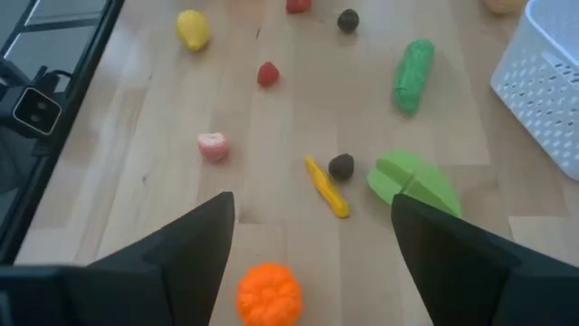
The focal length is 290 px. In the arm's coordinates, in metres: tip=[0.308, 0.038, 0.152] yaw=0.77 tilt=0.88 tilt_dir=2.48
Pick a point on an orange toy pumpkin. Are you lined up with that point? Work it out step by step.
Orange toy pumpkin: pixel (270, 302)
Where the gripper would land if lowered straight down: (332, 275)
Error right in the picture ≈ -0.044 m
Error up in the picture ≈ -0.023 m
Picture right, in the arm's axes = (cos(yaw), sin(yaw)) = (cos(0.77), sin(0.77)) = (0.718, 0.696)
Picture up, in the arm's axes = (-sin(yaw), cos(yaw)) = (-0.696, 0.718)
Move = error right · picture right + error up · picture up = -0.044 · (0.718, 0.696) + (-0.023) · (-0.696, 0.718) = (-0.016, -0.047) m
New position = tip + move = (0.308, 0.038) + (-0.016, -0.047) = (0.292, -0.009) m
Length of the move = √((-0.016)² + (-0.047)²) = 0.050 m
Lined up (within 0.02 m)? 0.050 ≥ 0.02, so no
